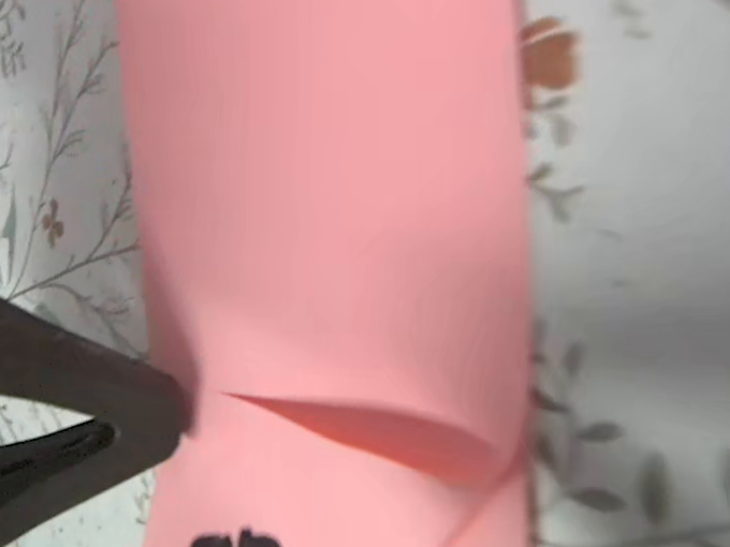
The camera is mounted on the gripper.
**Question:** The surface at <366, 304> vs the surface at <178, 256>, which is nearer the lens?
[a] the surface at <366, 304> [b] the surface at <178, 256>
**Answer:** a

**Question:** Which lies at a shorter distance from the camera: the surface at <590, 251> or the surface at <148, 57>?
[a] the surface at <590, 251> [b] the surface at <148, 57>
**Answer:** a

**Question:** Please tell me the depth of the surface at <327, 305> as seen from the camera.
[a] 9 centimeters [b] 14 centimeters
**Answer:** b

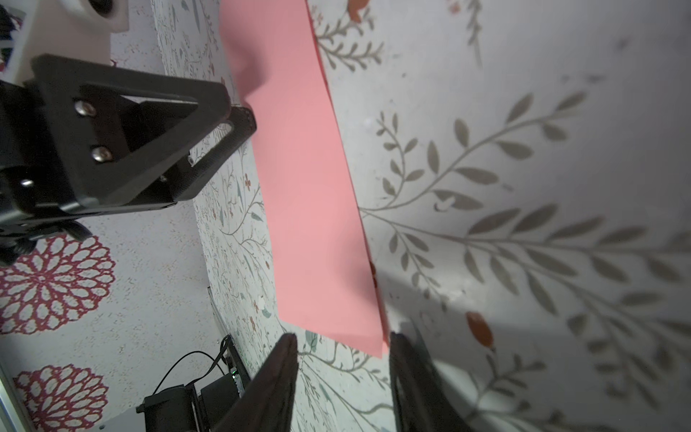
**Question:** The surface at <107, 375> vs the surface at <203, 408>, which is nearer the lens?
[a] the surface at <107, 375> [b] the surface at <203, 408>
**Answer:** b

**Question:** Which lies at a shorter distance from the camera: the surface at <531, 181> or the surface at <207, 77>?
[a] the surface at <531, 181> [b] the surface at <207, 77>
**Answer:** a

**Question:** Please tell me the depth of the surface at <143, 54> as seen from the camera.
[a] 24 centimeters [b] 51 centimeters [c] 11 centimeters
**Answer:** b

